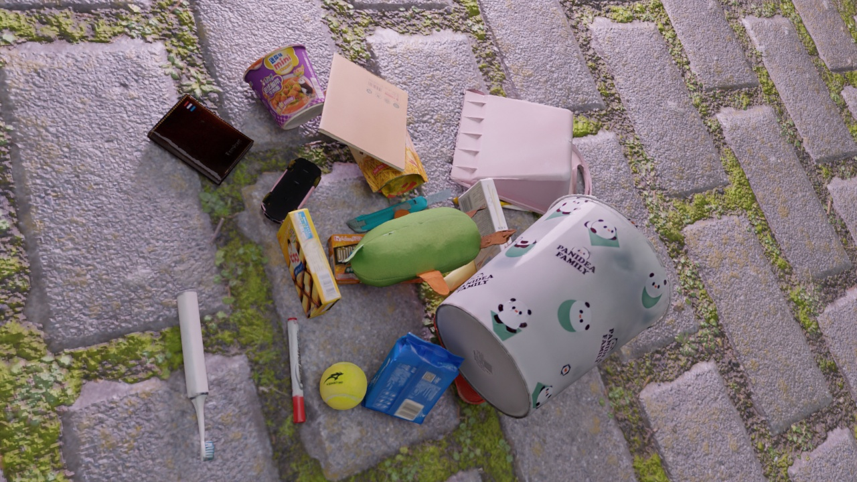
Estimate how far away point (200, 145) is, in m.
0.906
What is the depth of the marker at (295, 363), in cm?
85.6
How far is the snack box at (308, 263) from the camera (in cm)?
87.8
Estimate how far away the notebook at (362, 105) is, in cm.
98.9
